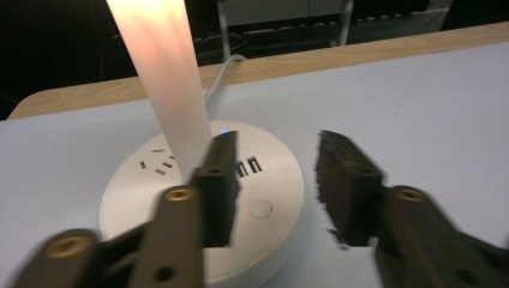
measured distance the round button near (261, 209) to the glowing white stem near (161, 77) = 81 mm.
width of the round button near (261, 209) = 12 mm.
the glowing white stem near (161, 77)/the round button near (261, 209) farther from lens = The round button.
